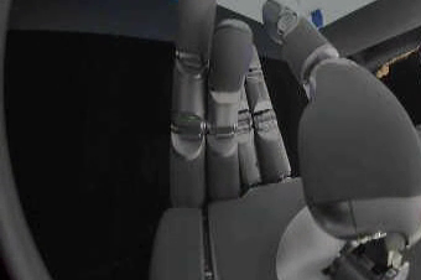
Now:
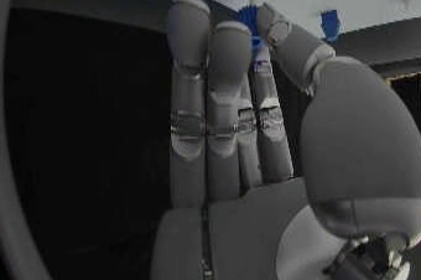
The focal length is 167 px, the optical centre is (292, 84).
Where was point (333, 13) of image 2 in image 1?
[318, 11]
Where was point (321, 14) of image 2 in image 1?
[311, 13]
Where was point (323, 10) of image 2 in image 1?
[312, 11]
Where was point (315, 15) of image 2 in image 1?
[308, 14]
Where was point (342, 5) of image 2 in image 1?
[322, 5]
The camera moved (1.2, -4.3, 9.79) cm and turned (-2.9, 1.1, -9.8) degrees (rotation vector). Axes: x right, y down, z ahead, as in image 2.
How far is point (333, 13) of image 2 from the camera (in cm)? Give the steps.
In image 1: (318, 11)
Lens distortion: too large to triangulate
Depth ≈ 16.8 cm
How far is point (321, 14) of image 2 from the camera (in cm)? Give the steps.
In image 1: (311, 13)
Lens distortion: too large to triangulate
Depth ≈ 17.6 cm
